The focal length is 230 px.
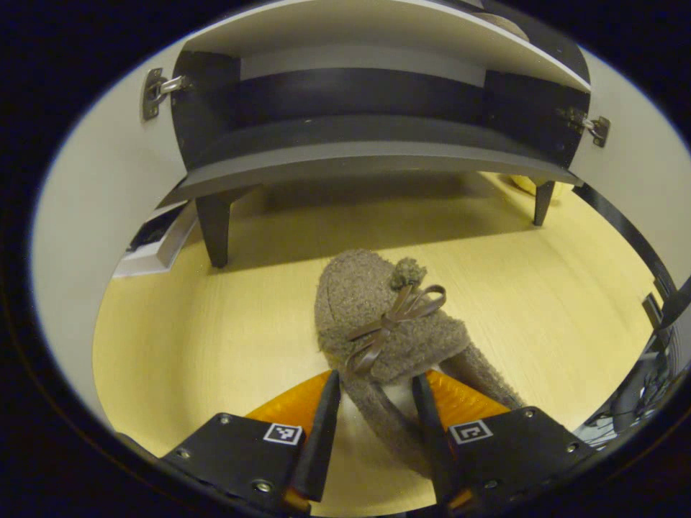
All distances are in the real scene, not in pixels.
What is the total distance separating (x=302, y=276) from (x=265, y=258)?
52 millimetres

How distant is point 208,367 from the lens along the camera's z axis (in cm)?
15.3

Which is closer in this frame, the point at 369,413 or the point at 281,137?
the point at 369,413

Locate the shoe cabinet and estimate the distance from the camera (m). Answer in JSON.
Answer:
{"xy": [367, 155], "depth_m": 0.153}

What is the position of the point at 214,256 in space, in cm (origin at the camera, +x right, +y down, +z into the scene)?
(-14.2, -0.3, 22.1)

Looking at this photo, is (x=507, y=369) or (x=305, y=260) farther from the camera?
(x=305, y=260)

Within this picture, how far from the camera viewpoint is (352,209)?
287 mm

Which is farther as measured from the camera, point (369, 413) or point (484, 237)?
point (484, 237)

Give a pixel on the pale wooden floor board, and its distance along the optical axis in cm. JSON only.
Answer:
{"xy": [209, 331], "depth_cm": 17.8}

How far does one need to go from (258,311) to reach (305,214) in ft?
0.496

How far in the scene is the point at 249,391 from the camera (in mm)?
141

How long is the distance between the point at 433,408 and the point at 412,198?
0.287 metres

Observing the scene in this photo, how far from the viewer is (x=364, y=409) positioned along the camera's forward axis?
0.109 m

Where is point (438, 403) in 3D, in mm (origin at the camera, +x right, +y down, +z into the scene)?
(43, 80, 84)

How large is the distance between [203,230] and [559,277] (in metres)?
0.403

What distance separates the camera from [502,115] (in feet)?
0.783

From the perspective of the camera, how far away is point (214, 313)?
19.2 cm

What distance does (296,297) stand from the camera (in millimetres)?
202

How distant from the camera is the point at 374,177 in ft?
1.144

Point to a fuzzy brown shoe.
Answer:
[374,316]
